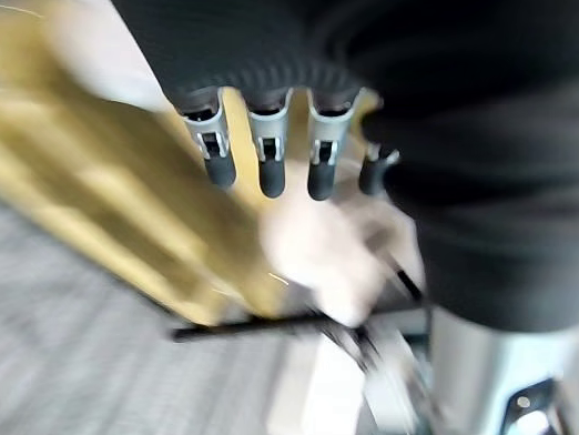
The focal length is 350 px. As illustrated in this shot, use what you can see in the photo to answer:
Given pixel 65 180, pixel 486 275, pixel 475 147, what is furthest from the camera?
pixel 65 180

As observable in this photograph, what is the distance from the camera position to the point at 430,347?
185 mm

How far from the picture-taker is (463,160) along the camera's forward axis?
2.62 inches

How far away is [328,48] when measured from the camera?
6.8cm

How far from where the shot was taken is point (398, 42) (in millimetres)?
60

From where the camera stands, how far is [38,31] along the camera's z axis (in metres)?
0.359

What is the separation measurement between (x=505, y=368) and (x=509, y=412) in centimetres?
4.8

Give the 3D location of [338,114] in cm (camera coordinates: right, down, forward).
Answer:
(1.9, -3.8, 13.1)

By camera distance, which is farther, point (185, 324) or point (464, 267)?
point (185, 324)

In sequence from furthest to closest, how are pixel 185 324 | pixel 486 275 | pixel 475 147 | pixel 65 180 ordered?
pixel 185 324 → pixel 65 180 → pixel 486 275 → pixel 475 147

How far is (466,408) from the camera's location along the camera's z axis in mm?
181

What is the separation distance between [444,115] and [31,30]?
0.423 m

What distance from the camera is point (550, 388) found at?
0.159 meters

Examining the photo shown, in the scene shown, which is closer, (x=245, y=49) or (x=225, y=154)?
(x=245, y=49)

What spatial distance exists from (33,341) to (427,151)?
0.726 metres

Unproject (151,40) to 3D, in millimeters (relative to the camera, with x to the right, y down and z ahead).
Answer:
(-24, -31, 66)

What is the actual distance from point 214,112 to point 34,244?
2.240ft

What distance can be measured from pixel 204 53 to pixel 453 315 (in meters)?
0.109

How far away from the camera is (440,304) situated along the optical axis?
0.380 ft

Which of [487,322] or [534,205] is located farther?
[487,322]

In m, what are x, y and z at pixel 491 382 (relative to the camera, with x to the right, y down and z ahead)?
(0.100, 0.081, 0.156)

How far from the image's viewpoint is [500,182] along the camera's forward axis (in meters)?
0.068

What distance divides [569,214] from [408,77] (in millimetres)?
44
